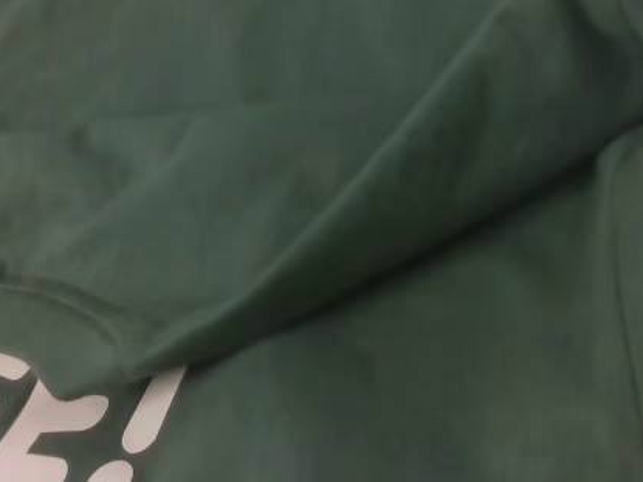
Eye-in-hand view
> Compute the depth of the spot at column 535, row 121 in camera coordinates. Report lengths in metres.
I'd say 0.229 metres.
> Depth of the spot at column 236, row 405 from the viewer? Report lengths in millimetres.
I'd say 257 millimetres.
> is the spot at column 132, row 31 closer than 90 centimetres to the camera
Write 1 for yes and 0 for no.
1
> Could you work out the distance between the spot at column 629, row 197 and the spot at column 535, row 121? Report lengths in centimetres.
~3.0 centimetres
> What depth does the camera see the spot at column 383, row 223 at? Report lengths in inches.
Its depth is about 8.9 inches.
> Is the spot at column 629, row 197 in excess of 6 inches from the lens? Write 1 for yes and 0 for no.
1
